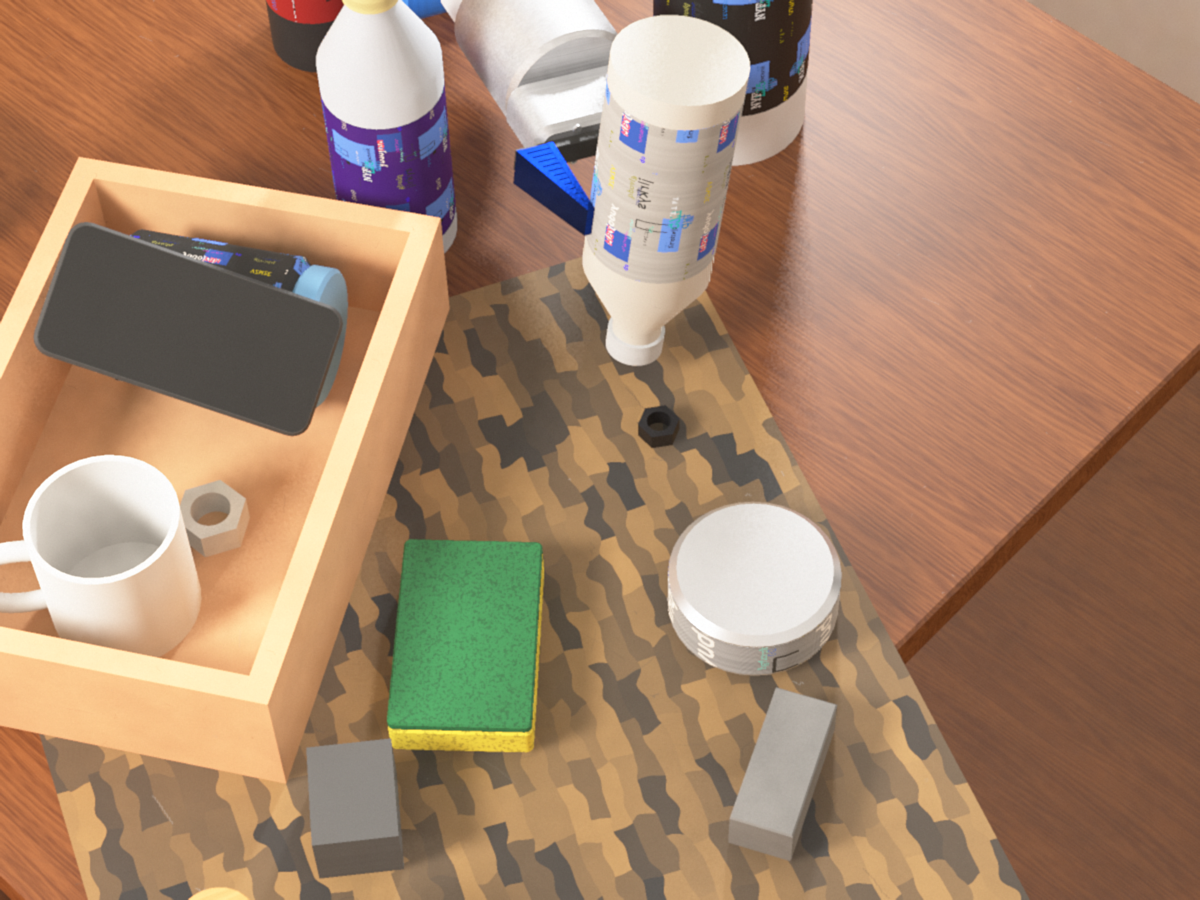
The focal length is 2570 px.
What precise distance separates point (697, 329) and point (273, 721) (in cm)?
34.6

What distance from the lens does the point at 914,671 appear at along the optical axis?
217.7 centimetres

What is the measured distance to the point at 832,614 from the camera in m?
1.257

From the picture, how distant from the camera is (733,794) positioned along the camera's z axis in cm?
122.7

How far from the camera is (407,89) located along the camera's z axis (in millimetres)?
1313

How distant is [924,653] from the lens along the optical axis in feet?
7.177

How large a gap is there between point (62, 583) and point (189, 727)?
0.299 feet

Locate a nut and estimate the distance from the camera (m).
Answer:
(214, 502), 1.317 m

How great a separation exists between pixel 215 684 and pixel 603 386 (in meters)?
0.297

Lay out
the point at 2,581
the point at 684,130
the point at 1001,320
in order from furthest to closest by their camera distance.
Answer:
the point at 1001,320 → the point at 2,581 → the point at 684,130

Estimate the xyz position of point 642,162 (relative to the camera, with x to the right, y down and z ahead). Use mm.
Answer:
(20, -137, 1227)

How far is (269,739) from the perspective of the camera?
1.200 meters

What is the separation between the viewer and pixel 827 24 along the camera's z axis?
1.528m

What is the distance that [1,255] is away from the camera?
1432 mm

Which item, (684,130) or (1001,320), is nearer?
(684,130)

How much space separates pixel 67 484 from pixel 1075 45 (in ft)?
2.136

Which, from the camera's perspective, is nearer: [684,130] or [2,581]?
[684,130]

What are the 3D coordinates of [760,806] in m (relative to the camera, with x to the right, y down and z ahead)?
(0.075, 0.166, 1.194)
